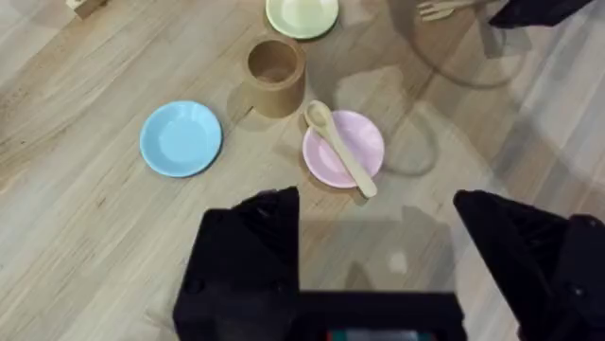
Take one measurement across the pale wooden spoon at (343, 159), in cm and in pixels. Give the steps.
Physical size ~ 10.8 cm
Edge pixels: (309, 103), (367, 198)
Apparent size = sqrt((367 - 309)**2 + (198 - 103)**2) = 111 px
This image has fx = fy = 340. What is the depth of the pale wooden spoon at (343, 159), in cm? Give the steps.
Depth = focal length * physical size / apparent size = 340 * 10.8 / 111 = 33.1 cm
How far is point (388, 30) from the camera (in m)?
0.38
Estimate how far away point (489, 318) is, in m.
0.30
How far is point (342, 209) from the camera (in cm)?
33.0
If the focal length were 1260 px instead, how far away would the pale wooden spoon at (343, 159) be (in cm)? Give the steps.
Depth = focal length * physical size / apparent size = 1260 * 10.8 / 111 = 122.6 cm
